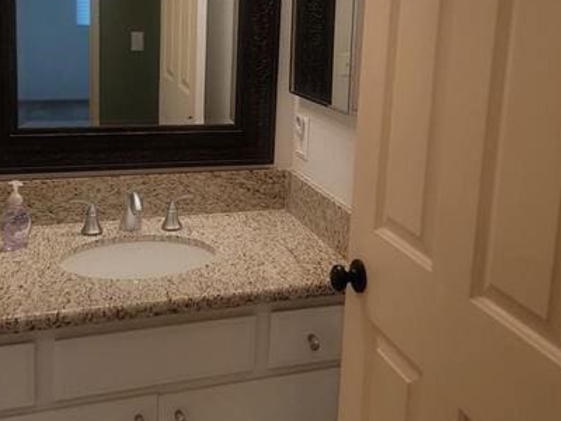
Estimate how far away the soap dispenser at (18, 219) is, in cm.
171.7
